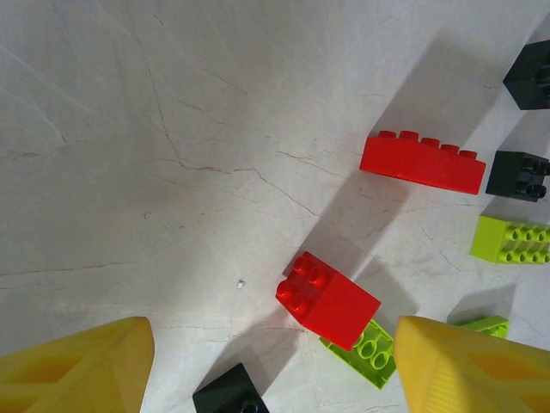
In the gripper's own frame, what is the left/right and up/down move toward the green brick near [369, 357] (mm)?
right by 63 mm and down by 107 mm

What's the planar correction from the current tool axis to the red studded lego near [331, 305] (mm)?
right by 30 mm and down by 44 mm

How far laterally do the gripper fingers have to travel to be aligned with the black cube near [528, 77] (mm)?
right by 165 mm

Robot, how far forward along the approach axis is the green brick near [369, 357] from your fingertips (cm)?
8.2 cm

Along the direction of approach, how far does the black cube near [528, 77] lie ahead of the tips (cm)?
16.0 cm

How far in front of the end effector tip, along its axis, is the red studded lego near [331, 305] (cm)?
6.0 cm

